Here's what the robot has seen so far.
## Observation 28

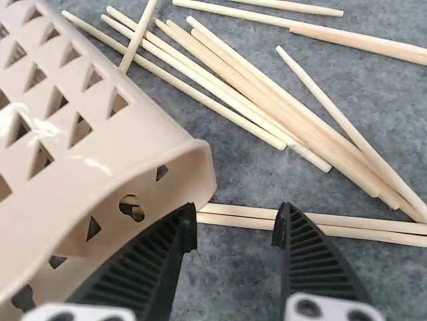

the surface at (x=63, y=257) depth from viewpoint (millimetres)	157
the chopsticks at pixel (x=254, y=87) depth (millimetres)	197
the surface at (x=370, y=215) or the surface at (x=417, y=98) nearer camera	surface at (x=370, y=215)
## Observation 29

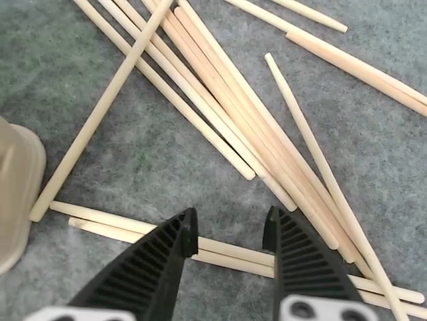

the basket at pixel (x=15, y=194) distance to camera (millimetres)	134
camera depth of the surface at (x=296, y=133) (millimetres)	179
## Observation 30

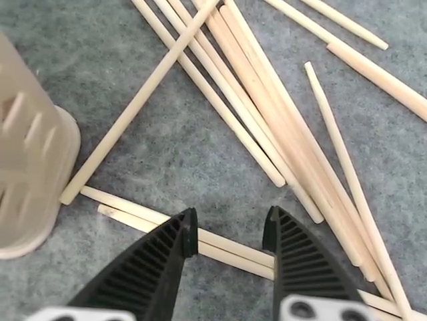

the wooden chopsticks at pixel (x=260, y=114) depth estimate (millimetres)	170
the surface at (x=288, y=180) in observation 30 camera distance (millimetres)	165
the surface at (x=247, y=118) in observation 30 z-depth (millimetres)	168
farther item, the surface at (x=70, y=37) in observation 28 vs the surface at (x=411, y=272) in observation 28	surface at (x=411, y=272) in observation 28
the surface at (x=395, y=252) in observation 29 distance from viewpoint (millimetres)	171
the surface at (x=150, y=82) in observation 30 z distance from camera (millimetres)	161
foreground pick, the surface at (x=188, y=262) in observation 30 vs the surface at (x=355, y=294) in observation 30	surface at (x=355, y=294) in observation 30
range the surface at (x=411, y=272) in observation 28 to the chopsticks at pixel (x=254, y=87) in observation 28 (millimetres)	136
